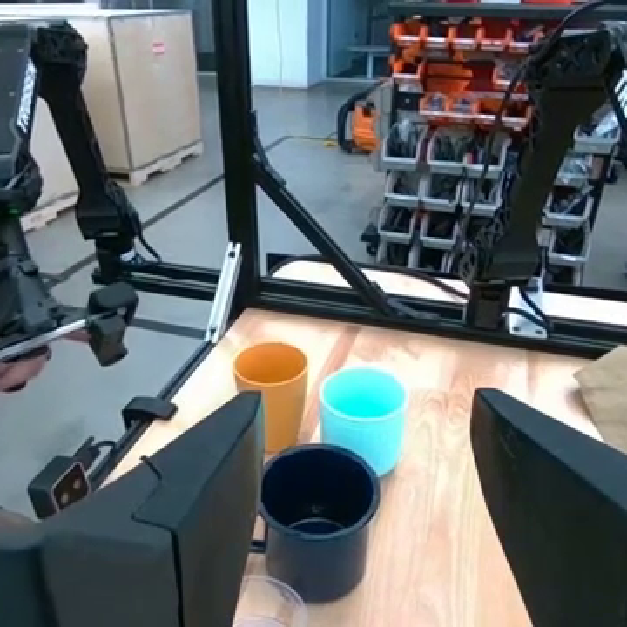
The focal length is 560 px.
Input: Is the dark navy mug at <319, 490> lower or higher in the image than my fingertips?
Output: lower
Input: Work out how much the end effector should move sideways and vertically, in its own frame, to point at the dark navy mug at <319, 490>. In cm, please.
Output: left: 0.4 cm and down: 26.4 cm
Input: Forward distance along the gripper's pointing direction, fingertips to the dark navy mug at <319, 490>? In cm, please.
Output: 31.6 cm
